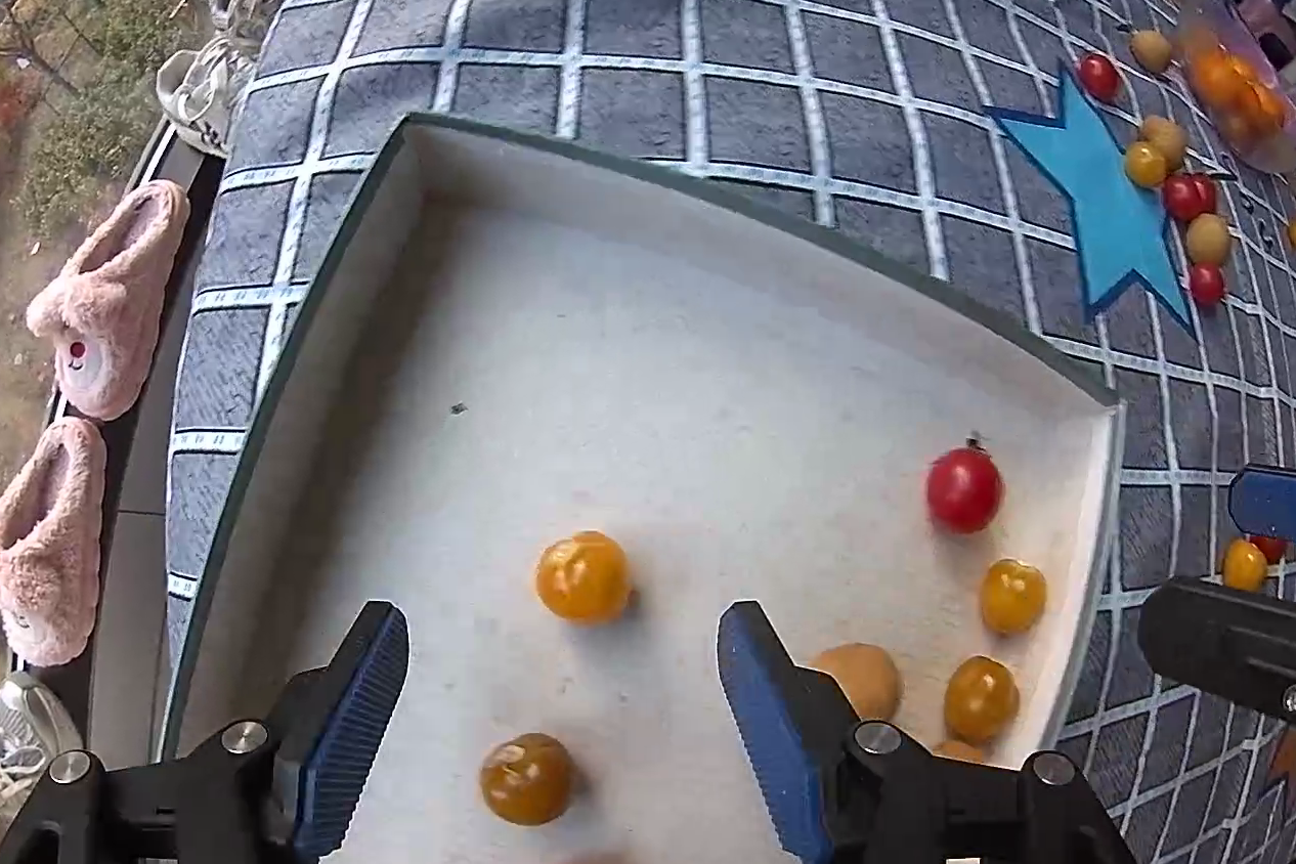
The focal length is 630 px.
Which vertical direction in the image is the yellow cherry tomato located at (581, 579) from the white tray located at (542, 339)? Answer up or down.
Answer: down
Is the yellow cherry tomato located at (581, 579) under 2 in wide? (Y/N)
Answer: Y.
